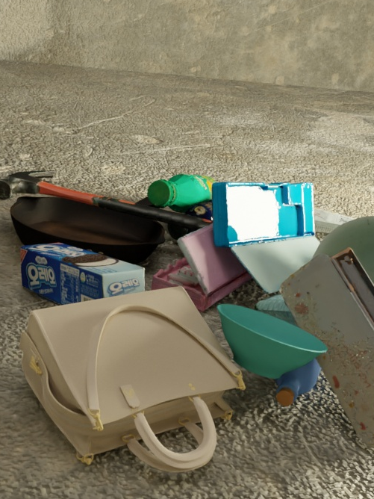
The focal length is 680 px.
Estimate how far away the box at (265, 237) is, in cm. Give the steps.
Edges: (266, 183), (266, 292)
Physical size: about 16.2 cm
Apparent size = 292 - 183 = 109 px
Distance from the camera = focal length * physical size / apparent size = 680 * 16.2 / 109 = 101.1 cm
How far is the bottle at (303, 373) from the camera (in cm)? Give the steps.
Edges: (325, 345), (279, 404)
Physical size: about 8.2 cm
Apparent size = sqrt((325 - 279)^2 + (404 - 345)^2) = 75 px
Distance from the camera = focal length * physical size / apparent size = 680 * 8.2 / 75 = 74.3 cm
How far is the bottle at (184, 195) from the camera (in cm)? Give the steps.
Edges: (147, 192), (211, 192)
Physical size: about 11.2 cm
Apparent size = 211 - 147 = 64 px
Distance from the camera = focal length * physical size / apparent size = 680 * 11.2 / 64 = 119.0 cm
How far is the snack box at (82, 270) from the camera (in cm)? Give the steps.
Edges: (20, 274), (144, 274)
Physical size: about 14.8 cm
Apparent size = 144 - 20 = 124 px
Distance from the camera = focal length * physical size / apparent size = 680 * 14.8 / 124 = 81.2 cm
